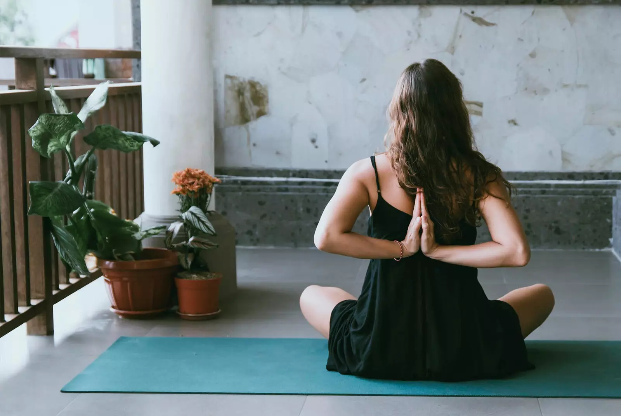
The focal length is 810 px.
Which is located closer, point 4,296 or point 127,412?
point 127,412

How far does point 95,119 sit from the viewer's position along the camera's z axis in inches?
181

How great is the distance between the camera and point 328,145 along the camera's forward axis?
5.61m

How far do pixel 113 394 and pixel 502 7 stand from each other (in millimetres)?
3810

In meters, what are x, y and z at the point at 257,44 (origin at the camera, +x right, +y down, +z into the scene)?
(-0.36, -1.13, 5.59)

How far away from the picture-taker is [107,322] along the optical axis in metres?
3.66

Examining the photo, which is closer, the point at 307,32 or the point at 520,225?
the point at 520,225

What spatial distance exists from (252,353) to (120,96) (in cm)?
232

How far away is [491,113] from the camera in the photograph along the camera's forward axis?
17.9 ft

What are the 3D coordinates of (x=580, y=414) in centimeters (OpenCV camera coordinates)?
(83, 63, 250)

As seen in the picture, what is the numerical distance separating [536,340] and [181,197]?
170cm

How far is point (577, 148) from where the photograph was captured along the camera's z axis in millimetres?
5449

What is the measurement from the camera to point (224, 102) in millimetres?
5668

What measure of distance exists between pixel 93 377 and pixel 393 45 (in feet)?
11.0

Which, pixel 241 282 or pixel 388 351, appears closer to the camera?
pixel 388 351

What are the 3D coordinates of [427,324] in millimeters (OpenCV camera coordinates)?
(392, 391, 2721)

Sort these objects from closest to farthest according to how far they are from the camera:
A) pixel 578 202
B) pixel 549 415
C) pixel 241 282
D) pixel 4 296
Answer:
pixel 549 415 < pixel 4 296 < pixel 241 282 < pixel 578 202

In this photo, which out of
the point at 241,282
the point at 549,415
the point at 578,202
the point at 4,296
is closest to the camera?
the point at 549,415

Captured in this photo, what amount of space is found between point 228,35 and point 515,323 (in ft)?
11.3

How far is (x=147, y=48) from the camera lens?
407 cm

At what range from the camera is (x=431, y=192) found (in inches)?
103

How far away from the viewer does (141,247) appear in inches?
148

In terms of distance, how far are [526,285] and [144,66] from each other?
2323 millimetres
